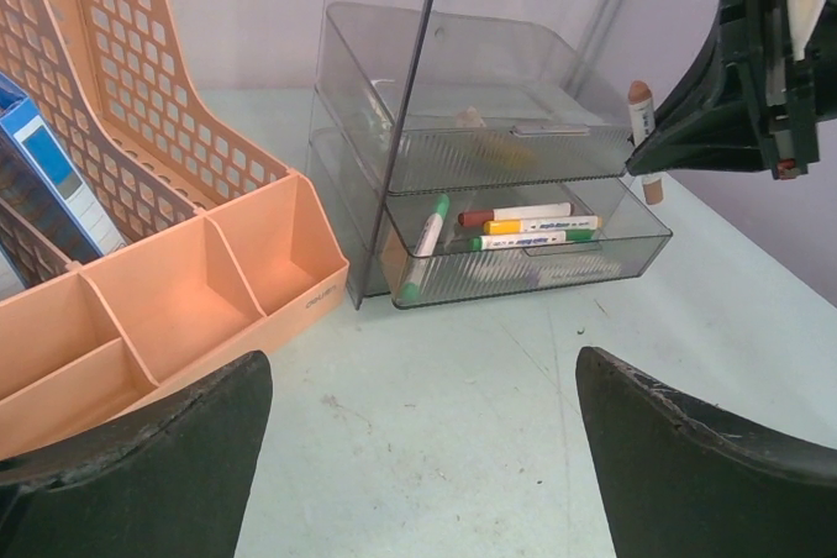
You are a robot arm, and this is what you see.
Going 30 cm along the direction the fingers point: short of the orange organizer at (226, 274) still? Answer in JSON. Answer: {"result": false}
how far sideways is the marker at (572, 222) from the tool tip
Measure in centimetres. Answer in JSON. Positive means right. Answer: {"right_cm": 13.1}
How far laterally do the gripper fingers have to travel to be aligned with the orange organizer? Measure in centimetres. Answer in JSON. Positive means right. Answer: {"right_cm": -13.1}
